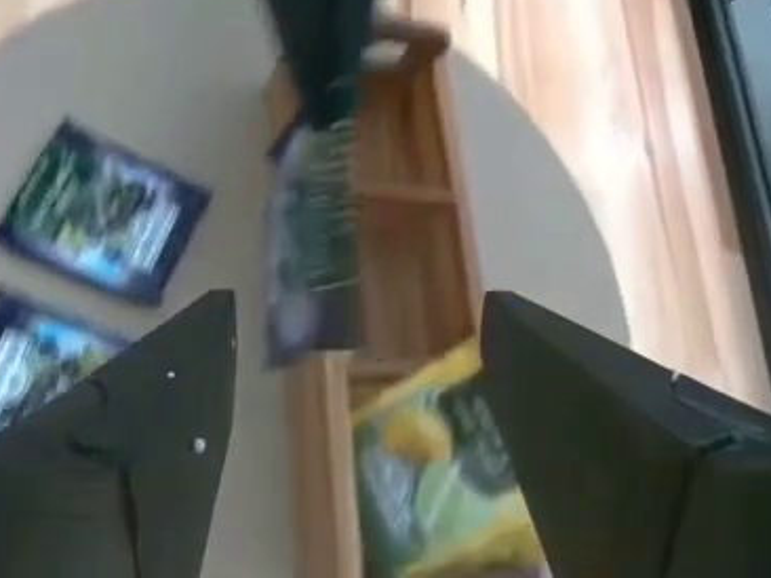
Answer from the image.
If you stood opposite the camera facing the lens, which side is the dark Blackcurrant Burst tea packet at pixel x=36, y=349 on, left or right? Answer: right
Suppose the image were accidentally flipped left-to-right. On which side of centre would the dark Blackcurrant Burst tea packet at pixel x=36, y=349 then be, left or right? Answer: right
